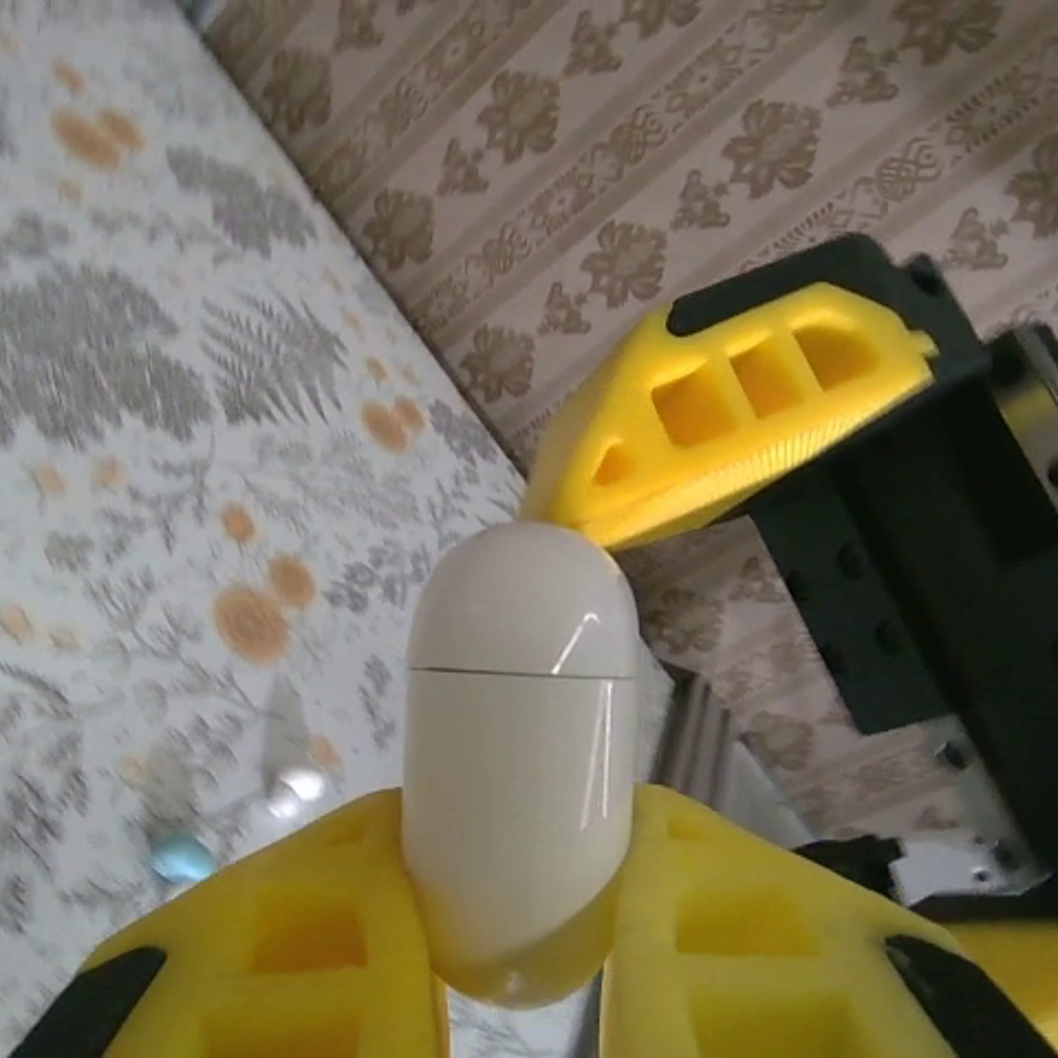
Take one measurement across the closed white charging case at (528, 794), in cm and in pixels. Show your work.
Physical size ≈ 3.6 cm
Edges: (524, 957), (537, 525)
Size in the image = √((537 − 524)² + (957 − 525)²) = 432 px
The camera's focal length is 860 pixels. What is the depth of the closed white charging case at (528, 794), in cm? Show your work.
Depth = focal length × physical size ÷ size in the image = 860 × 3.6 ÷ 432 = 7.2 cm
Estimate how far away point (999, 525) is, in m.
0.147
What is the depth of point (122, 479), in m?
0.381
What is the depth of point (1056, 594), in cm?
13.5
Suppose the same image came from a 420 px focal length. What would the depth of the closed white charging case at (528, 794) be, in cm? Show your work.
Depth = focal length × physical size ÷ size in the image = 420 × 3.6 ÷ 432 = 3.5 cm
